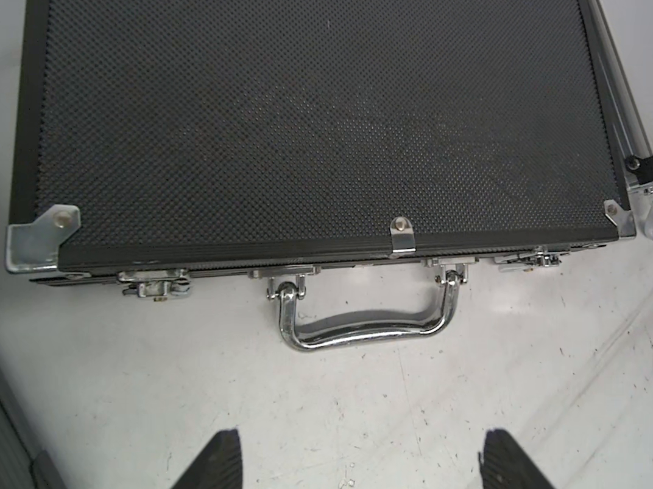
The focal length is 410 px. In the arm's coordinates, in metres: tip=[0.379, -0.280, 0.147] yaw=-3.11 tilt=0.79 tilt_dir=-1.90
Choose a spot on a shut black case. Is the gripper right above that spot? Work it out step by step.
Shut black case: at (317, 58)
Going straight down, the gripper lands at: (258, 384)
Error right in the image ≈ 0.011 m
Error up in the image ≈ 0.139 m
Image right, in the arm's axes = (cos(yaw), sin(yaw)) = (cos(-3.11), sin(-3.11)) = (-1.000, -0.032)
Image up, in the arm's axes = (-sin(yaw), cos(yaw)) = (0.032, -1.000)
Move = error right * image right + error up * image up = 0.011 * (-1.000, -0.032) + 0.139 * (0.032, -1.000) = (-0.007, -0.139) m
Goal = tip + move = (0.379, -0.280) + (-0.007, -0.139) = (0.372, -0.419) m
Length of the move = sqrt((-0.007)^2 + (-0.139)^2) = 0.139 m
Lined up (within 0.02 m)? 0.139 >= 0.02, so no
